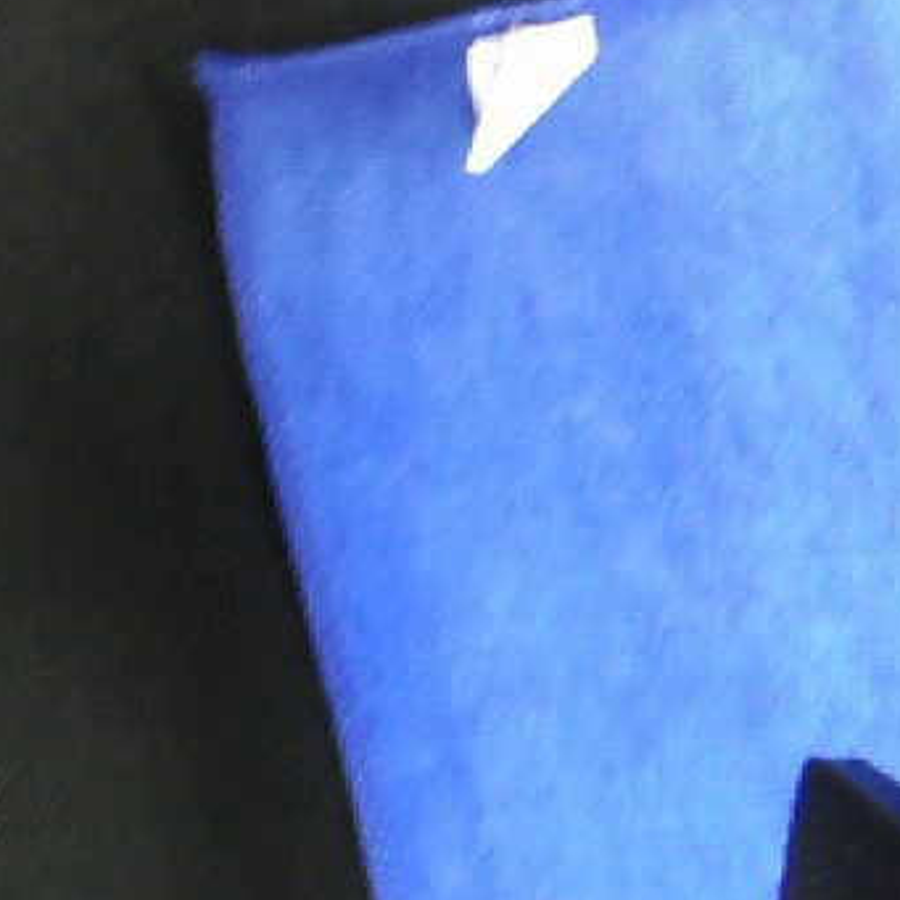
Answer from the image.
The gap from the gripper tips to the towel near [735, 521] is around 17.9 cm.
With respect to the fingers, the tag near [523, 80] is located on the right.
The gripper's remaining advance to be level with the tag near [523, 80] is 17.5 cm.
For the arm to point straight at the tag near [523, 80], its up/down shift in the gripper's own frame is 6.0 cm up.
